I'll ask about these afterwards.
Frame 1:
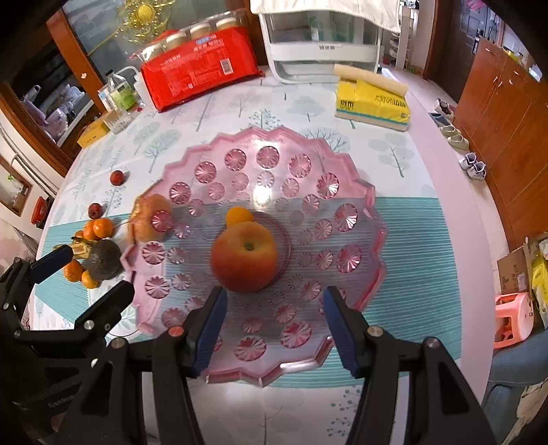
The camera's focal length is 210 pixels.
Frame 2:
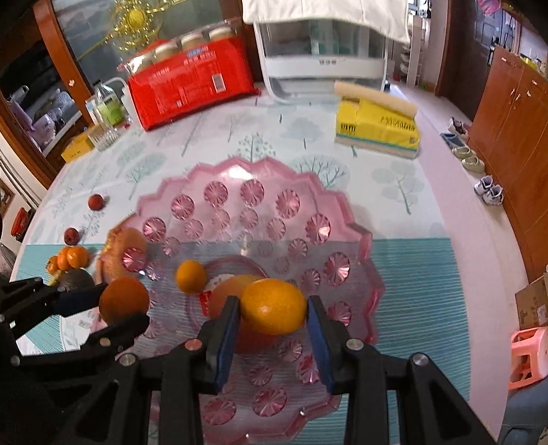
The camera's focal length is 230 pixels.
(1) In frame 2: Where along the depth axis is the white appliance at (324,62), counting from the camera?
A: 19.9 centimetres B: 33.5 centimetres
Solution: B
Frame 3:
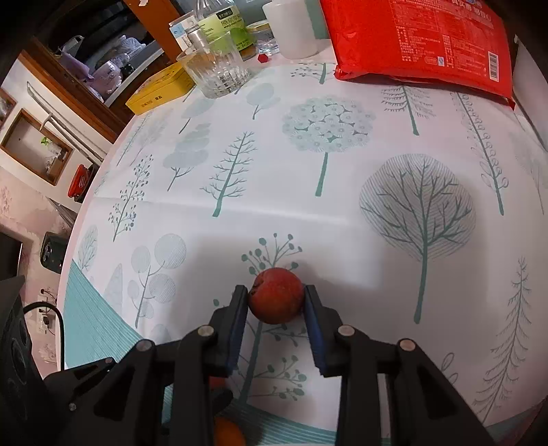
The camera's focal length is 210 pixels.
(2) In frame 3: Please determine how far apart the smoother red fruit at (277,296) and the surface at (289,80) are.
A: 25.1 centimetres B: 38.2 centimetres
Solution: A
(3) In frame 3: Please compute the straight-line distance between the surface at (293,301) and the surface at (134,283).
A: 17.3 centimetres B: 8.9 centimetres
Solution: A
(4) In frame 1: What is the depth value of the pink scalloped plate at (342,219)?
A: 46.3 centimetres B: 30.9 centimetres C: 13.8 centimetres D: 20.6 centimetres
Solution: D
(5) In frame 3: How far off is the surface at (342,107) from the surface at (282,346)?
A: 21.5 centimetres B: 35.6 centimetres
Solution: A
